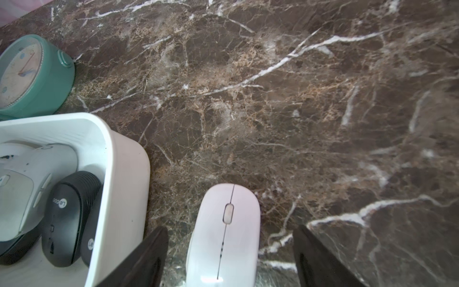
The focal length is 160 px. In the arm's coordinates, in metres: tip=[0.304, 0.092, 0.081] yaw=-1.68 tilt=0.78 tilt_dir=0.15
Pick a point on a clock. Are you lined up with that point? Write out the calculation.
Clock: pixel (37, 69)
Going straight down, the gripper lands at: (241, 223)
Gap right in the image ≈ -0.290 m
Gap up in the image ≈ 0.179 m
Image right, in the arm's axes = (cos(yaw), sin(yaw)) = (cos(-1.68), sin(-1.68)) = (-0.109, -0.994)
Image up, in the arm's axes = (-sin(yaw), cos(yaw)) = (0.994, -0.109)
Move = gap right · image right + gap up · image up = -0.290 · (-0.109, -0.994) + 0.179 · (0.994, -0.109) = (0.210, 0.269) m
Target = tip + move = (0.304, 0.092) + (0.210, 0.269) = (0.514, 0.361) m
Length of the move = √(0.210² + 0.269²) = 0.341 m
Lined up (within 0.02 m)? 0.341 ≥ 0.02, so no
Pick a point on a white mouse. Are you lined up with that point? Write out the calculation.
White mouse: pixel (222, 256)
Going straight down, the gripper lands at: (241, 223)
Gap right in the image ≈ -0.015 m
Gap up in the image ≈ -0.023 m
Image right, in the arm's axes = (cos(yaw), sin(yaw)) = (cos(-1.68), sin(-1.68)) = (-0.109, -0.994)
Image up, in the arm's axes = (-sin(yaw), cos(yaw)) = (0.994, -0.109)
Move = gap right · image right + gap up · image up = -0.015 · (-0.109, -0.994) + (-0.023) · (0.994, -0.109) = (-0.021, 0.017) m
Target = tip + move = (0.304, 0.092) + (-0.021, 0.017) = (0.283, 0.109) m
Length of the move = √((-0.021)² + 0.017²) = 0.027 m
Lined up (within 0.02 m)? 0.027 ≥ 0.02, so no
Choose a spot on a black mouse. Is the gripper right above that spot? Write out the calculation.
Black mouse: pixel (72, 195)
Going straight down, the gripper lands at: (241, 223)
Gap right in the image ≈ -0.186 m
Gap up in the image ≈ 0.018 m
Image right, in the arm's axes = (cos(yaw), sin(yaw)) = (cos(-1.68), sin(-1.68)) = (-0.109, -0.994)
Image up, in the arm's axes = (-sin(yaw), cos(yaw)) = (0.994, -0.109)
Move = gap right · image right + gap up · image up = -0.186 · (-0.109, -0.994) + 0.018 · (0.994, -0.109) = (0.038, 0.183) m
Target = tip + move = (0.304, 0.092) + (0.038, 0.183) = (0.342, 0.275) m
Length of the move = √(0.038² + 0.183²) = 0.187 m
Lined up (within 0.02 m)? 0.187 ≥ 0.02, so no
